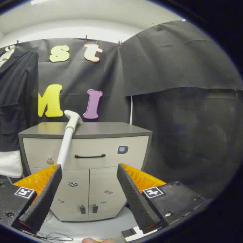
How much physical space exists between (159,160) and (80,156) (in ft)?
2.143

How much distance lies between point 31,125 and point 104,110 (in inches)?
27.22

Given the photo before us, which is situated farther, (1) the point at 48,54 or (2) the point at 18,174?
(1) the point at 48,54

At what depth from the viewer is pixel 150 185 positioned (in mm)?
88

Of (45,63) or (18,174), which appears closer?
(18,174)

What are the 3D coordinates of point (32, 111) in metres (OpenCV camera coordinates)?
(-0.429, -0.059, 0.396)

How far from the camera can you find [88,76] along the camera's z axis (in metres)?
0.891

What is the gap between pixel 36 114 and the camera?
433 mm

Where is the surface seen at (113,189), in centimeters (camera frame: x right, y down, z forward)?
(-1.5, 39.4, 45.4)

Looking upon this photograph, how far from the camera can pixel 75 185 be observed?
370 millimetres

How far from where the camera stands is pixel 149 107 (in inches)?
34.45

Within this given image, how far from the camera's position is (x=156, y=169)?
30.83 inches

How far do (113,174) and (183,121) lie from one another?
53.3 centimetres

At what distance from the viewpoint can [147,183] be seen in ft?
0.299

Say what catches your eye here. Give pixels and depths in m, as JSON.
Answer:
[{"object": "dark tabletop", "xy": [108, 129], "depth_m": 0.459}]

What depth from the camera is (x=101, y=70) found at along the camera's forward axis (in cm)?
94.1

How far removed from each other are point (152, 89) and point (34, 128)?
0.736m
